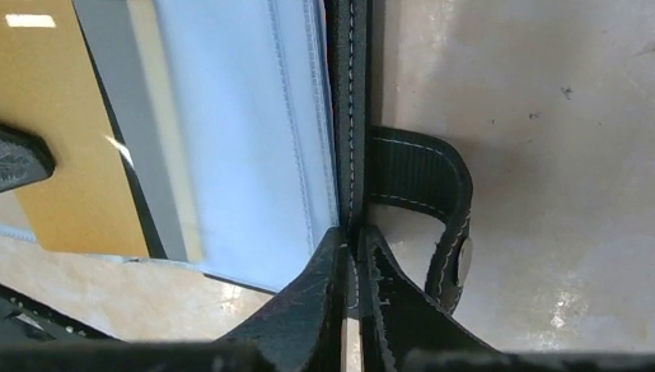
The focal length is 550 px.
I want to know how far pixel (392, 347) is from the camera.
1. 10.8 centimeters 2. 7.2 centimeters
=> 2.
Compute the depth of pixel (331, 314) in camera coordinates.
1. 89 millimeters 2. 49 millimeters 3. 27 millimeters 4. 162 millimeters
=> 1.
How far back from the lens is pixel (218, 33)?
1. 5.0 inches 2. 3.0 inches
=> 1.
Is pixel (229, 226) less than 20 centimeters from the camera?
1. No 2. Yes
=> 2.
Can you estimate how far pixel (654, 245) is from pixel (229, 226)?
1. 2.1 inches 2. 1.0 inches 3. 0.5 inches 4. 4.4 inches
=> 4.
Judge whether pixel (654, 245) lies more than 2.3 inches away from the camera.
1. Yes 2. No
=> 1.
